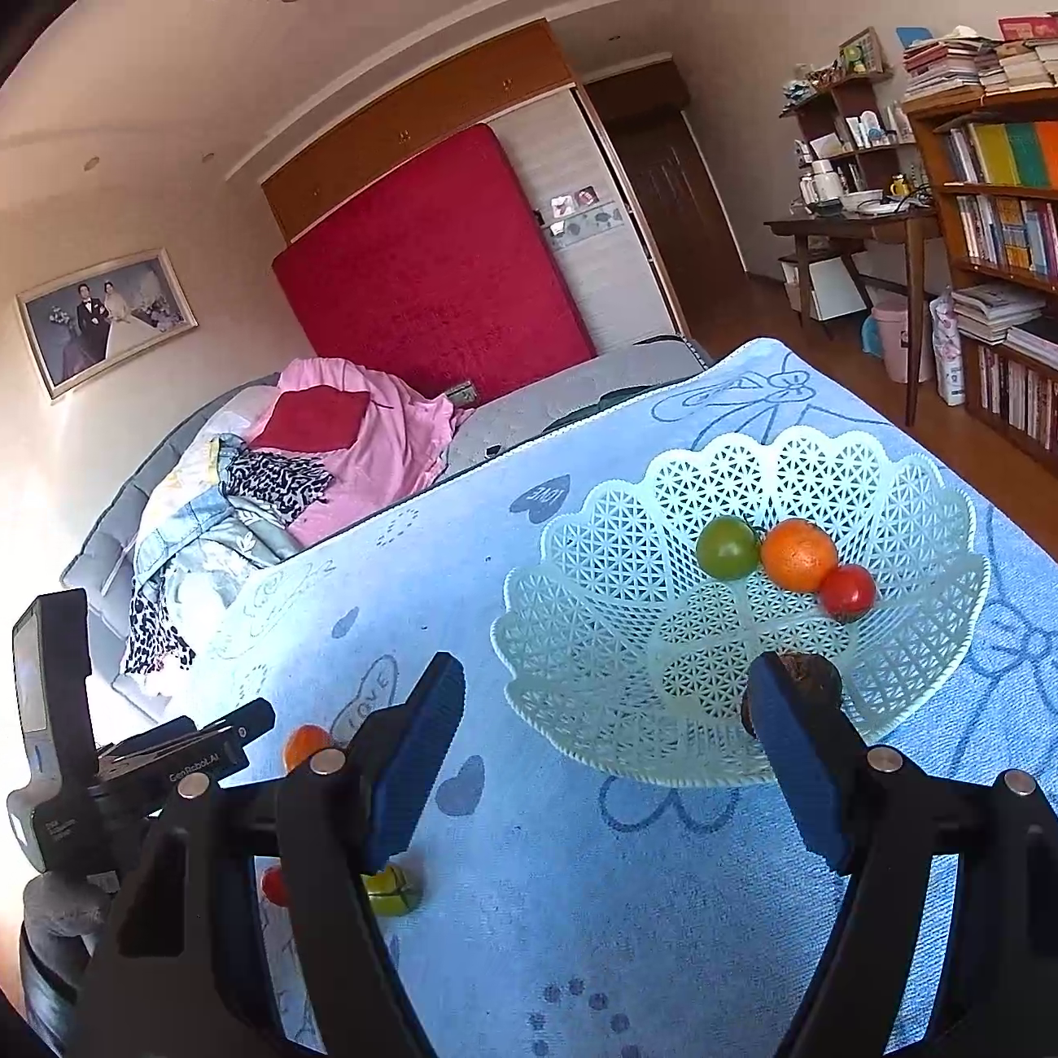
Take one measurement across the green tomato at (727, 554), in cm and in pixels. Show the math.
Real span ≈ 3.5 cm
Edge pixels: (727, 516), (727, 582)
Apparent span = 582 - 516 = 66 px
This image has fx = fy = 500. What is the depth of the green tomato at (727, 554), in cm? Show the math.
Distance from the camera = focal length × real span / apparent span = 500 × 3.5 / 66 = 26.5 cm
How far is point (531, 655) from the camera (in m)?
0.216
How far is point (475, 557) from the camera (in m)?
0.413
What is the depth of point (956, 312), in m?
1.231
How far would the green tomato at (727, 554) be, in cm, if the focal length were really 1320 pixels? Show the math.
Distance from the camera = focal length × real span / apparent span = 1320 × 3.5 / 66 = 70.0 cm
